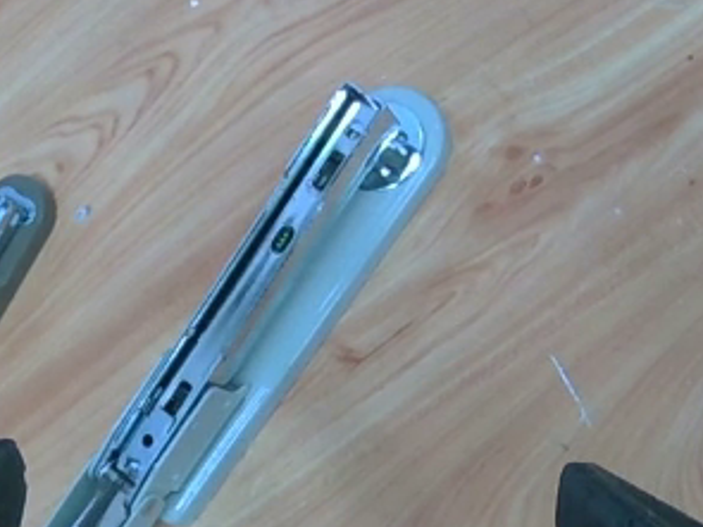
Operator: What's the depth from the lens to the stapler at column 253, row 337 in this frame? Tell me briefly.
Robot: Roughly 28.1 centimetres from the viewpoint.
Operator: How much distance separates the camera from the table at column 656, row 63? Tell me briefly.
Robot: About 28.2 centimetres from the camera.
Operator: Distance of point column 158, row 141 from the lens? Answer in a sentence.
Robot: It's roughly 32.4 centimetres from the lens.
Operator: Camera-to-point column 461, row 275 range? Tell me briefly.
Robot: Depth: 28.2 centimetres.
